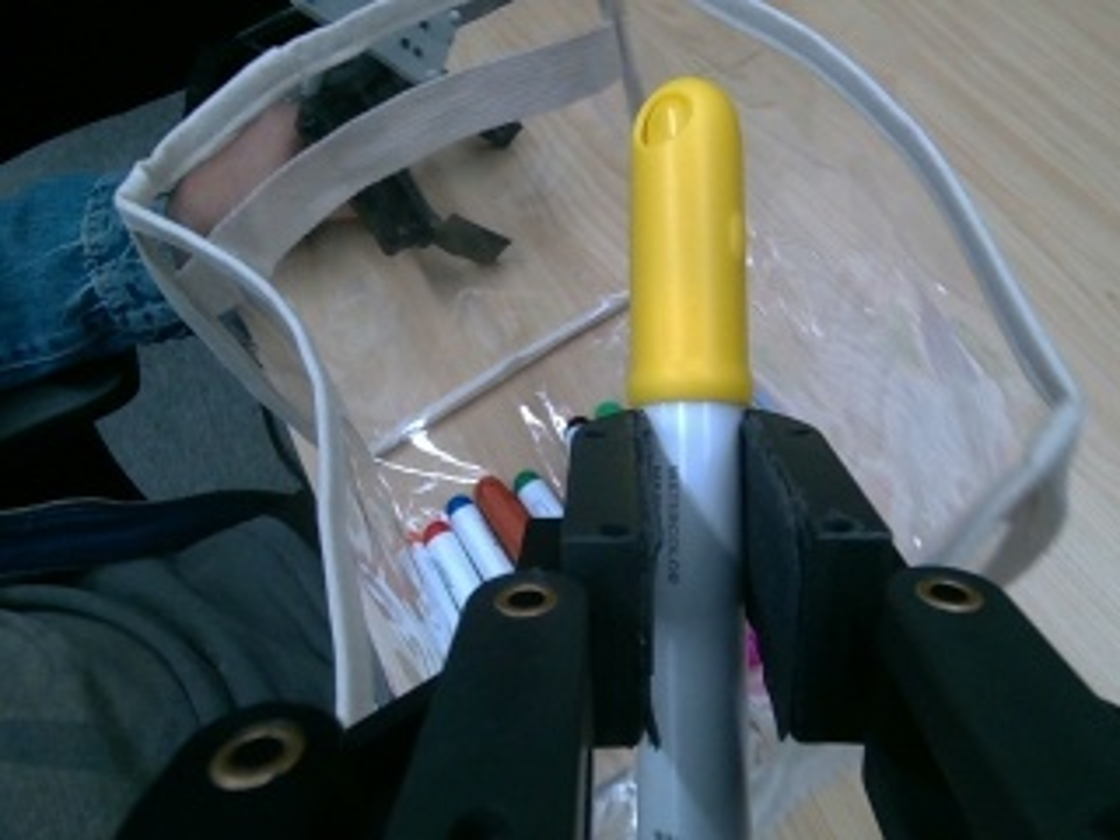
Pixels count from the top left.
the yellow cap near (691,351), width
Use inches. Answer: The width of the yellow cap near (691,351) is 0.8 in.
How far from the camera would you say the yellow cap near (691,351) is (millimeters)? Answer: The depth of the yellow cap near (691,351) is 116 mm.
